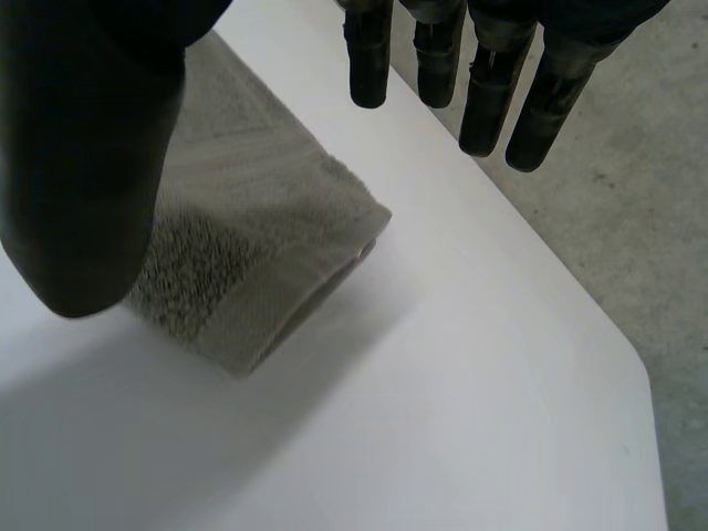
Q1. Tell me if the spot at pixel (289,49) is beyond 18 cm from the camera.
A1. yep

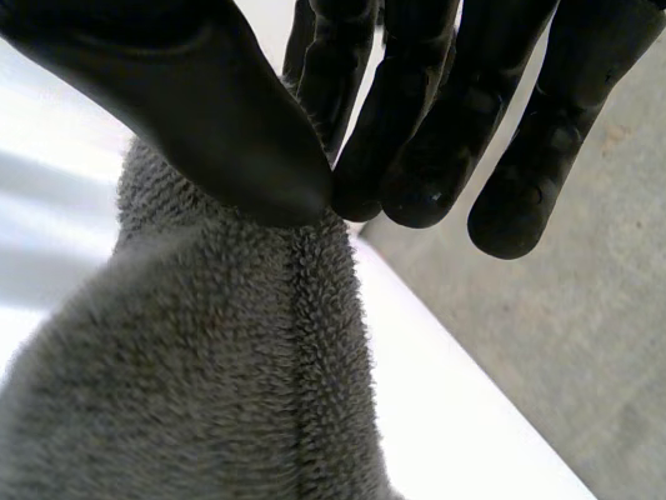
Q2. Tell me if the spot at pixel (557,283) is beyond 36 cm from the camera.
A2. yep

